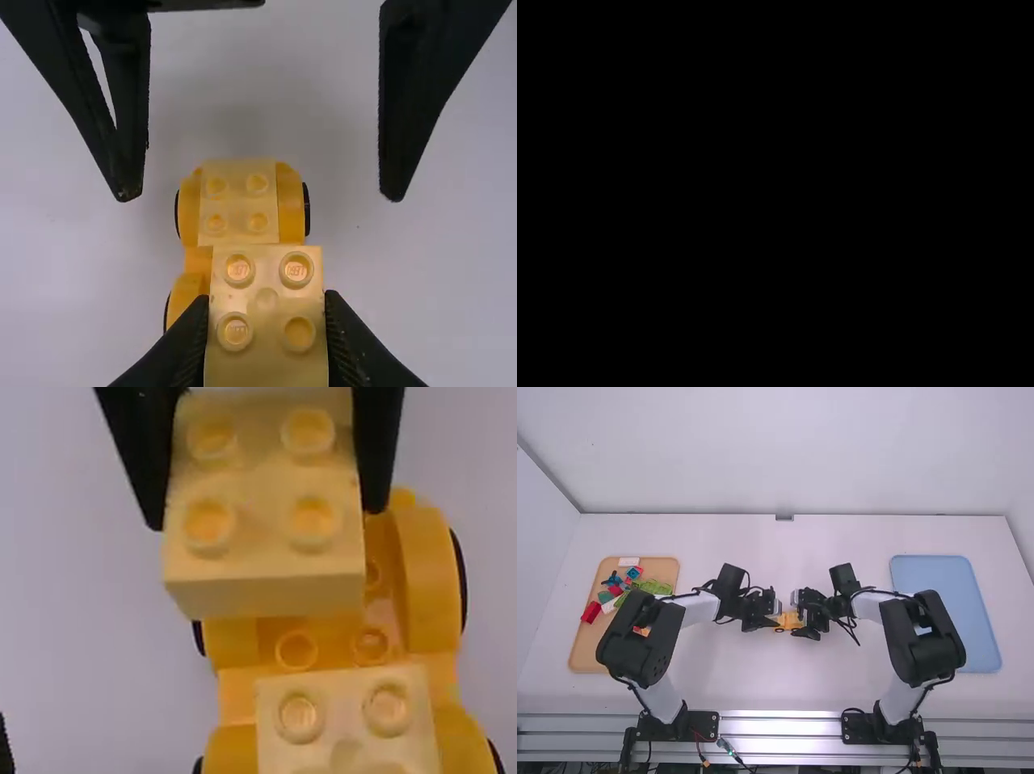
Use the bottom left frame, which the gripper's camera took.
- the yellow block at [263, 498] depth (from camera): 4.0 inches.
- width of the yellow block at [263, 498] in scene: 1.2 inches.
